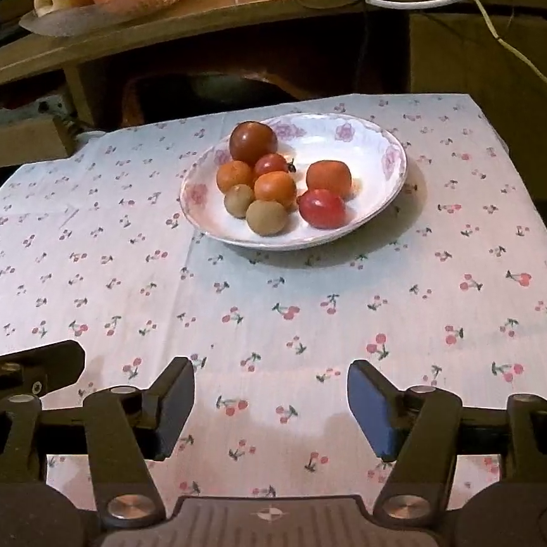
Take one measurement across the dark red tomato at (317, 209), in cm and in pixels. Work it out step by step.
Physical size ≈ 3.4 cm
Edges: (299, 209), (345, 209)
Apparent size = 345 − 299 = 46 px
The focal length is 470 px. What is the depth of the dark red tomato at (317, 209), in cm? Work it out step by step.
Depth = focal length × physical size ÷ apparent size = 470 × 3.4 ÷ 46 = 34.7 cm
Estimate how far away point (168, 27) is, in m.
0.457
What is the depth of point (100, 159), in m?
0.518
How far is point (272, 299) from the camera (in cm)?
31.8
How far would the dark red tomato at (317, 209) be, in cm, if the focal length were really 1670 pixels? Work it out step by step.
Depth = focal length × physical size ÷ apparent size = 1670 × 3.4 ÷ 46 = 123.4 cm
